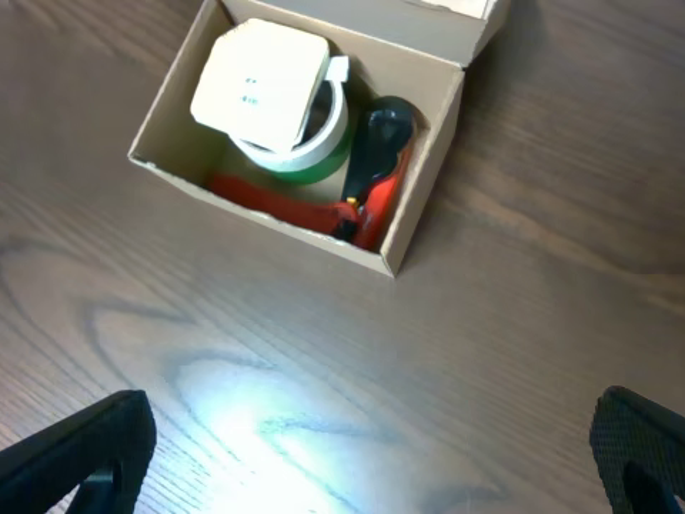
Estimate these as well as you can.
- Is the tape roll at [306, 164] right of the gripper or left of it? Return JSON.
- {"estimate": "left"}
- How far should the end effector advance along its axis to be level with the tape roll at [306, 164] (cm)? Return JSON.
- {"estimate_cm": 26.6}
